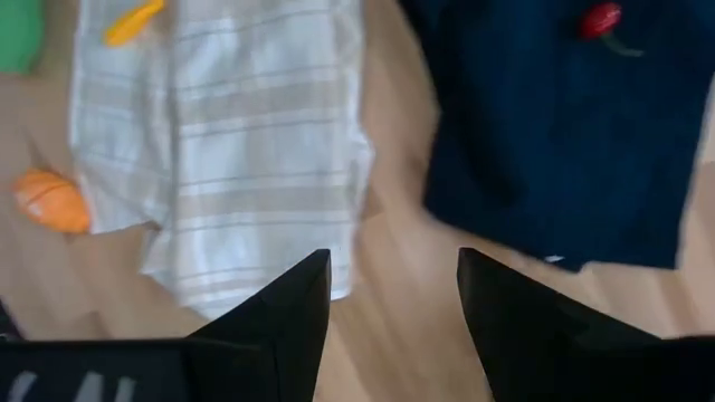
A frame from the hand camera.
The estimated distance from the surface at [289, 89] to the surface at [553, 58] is 201 millimeters.
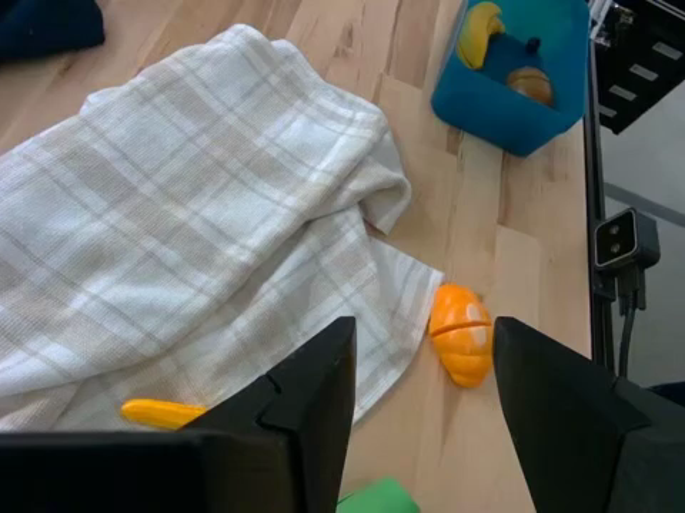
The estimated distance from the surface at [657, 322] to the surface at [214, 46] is 1697 millimeters.
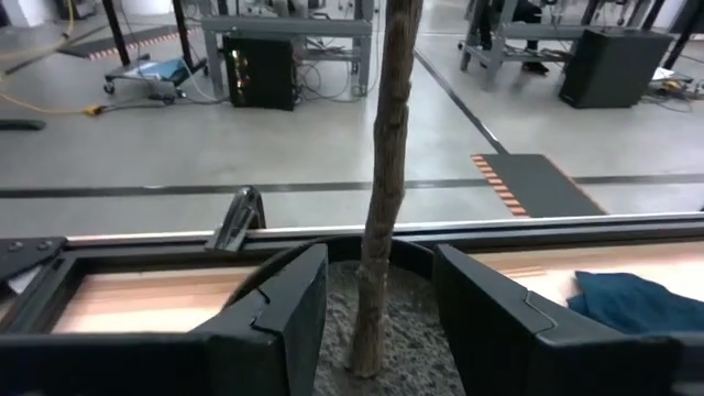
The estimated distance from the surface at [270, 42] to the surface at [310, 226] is 1451 millimeters.
